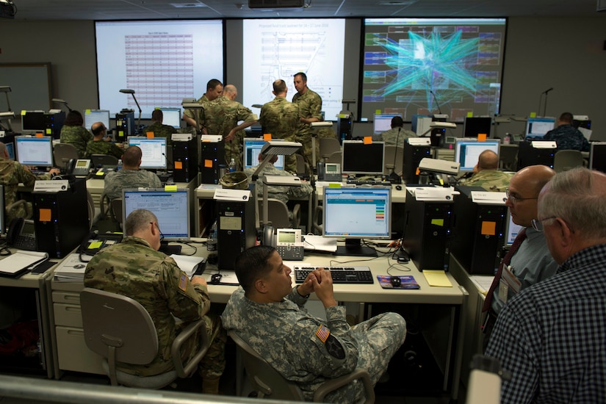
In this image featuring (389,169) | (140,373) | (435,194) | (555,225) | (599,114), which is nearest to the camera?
(555,225)

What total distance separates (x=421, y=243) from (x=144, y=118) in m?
8.25

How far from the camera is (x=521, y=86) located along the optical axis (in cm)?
927

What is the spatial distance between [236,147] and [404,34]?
4715mm

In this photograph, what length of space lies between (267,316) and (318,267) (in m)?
0.96

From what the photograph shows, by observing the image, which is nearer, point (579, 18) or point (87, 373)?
point (87, 373)

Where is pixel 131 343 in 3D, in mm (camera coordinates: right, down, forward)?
(-769, 635, 2148)

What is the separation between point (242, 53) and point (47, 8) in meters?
3.35

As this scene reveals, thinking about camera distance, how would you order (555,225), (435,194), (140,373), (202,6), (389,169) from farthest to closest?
(202,6) → (389,169) → (435,194) → (140,373) → (555,225)

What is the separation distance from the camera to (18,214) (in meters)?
4.07

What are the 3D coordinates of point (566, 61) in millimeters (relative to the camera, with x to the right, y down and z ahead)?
(5065, -2702, 9188)

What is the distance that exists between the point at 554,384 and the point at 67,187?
279 centimetres

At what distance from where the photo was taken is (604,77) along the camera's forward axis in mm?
9250

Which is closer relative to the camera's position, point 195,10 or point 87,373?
point 87,373

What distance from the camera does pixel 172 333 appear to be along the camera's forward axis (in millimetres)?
2271

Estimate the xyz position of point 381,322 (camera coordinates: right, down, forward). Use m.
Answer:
(0.38, 0.59, 2.34)

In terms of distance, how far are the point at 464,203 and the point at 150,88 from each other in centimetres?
829

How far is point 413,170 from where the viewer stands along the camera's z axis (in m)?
5.15

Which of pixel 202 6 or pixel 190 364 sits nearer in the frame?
pixel 190 364

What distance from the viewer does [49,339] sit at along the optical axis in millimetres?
2740

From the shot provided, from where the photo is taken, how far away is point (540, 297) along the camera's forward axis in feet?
3.67

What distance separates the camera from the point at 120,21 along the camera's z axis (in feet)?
30.7

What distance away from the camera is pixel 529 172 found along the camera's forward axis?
80.7 inches
